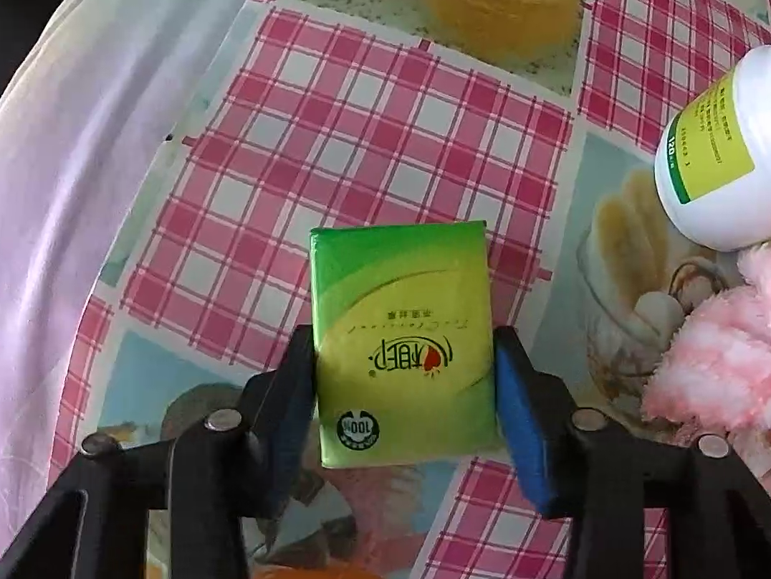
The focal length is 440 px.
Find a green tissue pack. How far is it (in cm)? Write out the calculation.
Position in the image: (400, 300)
Edge pixels: (316, 349), (491, 337)
Span in the image = sqrt((491 - 316)^2 + (349 - 337)^2) = 175 px
Physical span ≈ 4.3 cm
Distance from the camera = focal length * physical span / span in the image = 440 * 4.3 / 175 = 10.8 cm
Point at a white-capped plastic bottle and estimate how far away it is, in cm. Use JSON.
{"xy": [743, 163], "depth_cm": 9.5}
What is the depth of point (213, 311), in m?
0.122
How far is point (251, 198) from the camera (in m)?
0.133
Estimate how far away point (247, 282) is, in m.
0.126
